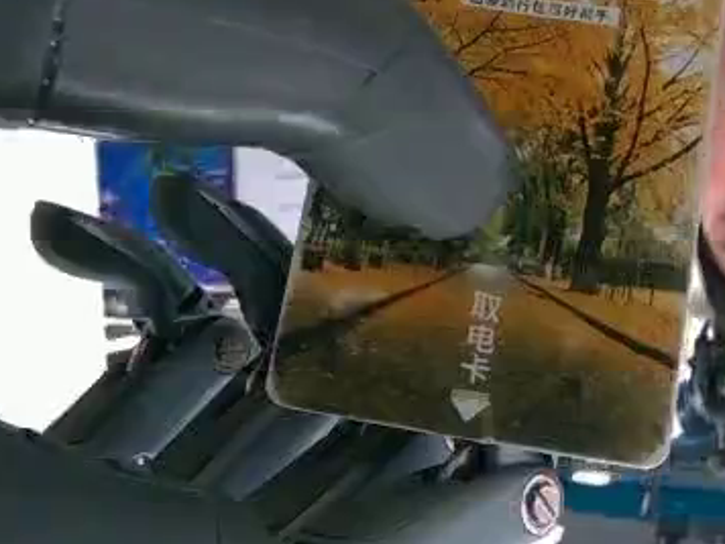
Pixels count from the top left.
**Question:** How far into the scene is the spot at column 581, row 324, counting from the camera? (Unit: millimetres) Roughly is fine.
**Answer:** 117

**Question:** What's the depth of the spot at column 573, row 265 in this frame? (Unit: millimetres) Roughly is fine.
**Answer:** 119

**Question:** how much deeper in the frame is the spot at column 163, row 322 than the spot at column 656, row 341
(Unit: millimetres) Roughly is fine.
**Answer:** 49

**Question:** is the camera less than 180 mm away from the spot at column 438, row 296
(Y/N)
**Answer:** Y

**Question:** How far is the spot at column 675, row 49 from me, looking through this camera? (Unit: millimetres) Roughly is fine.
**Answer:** 122

